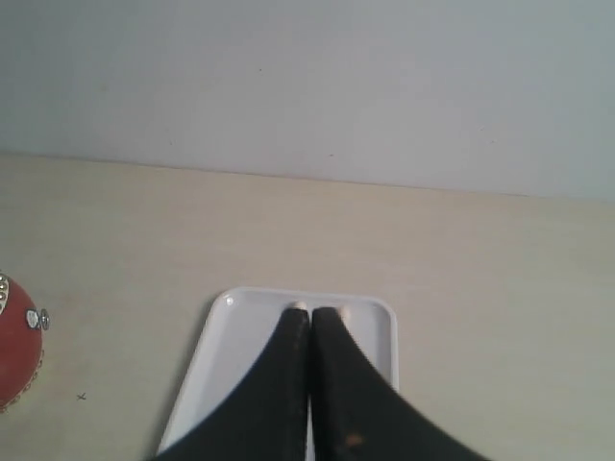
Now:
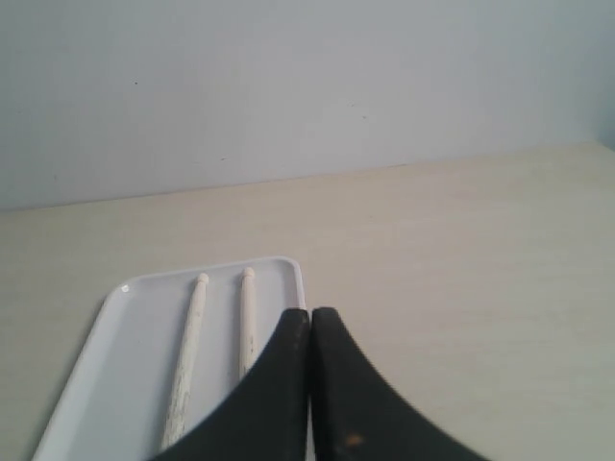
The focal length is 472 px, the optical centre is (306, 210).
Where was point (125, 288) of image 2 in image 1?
[229, 301]
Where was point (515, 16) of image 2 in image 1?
out of view
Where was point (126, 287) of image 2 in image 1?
[230, 300]
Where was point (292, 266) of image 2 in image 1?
[388, 315]
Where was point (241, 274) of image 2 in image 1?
[337, 310]
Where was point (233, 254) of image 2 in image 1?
[330, 277]
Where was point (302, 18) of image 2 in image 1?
[449, 37]
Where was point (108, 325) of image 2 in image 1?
[212, 338]
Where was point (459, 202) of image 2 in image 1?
[576, 268]
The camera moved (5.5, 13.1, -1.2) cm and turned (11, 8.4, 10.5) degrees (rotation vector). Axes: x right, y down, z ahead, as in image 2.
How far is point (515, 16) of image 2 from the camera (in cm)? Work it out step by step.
Match in image 1: out of view, so can't triangulate
Depth ≈ 58.6 cm
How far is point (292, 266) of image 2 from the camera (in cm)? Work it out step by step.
Match in image 1: (388, 315)
Lens distortion: small
Corrected for the turn = (388, 315) rotated by (-11, -8.4, -10.5) degrees = (348, 401)
Parallax in y = 401 - 266 = 135 px
Pixels from centre = 401 - 210 = 191 px
Depth = (focal length × move down - pixels from centre × move ahead) / parallax = (472 × 13.1 - 191 × (-1.2)) / 135 = (6183.2 - (-229.2)) / 135 = 6412.4 / 135 = 47.5 cm
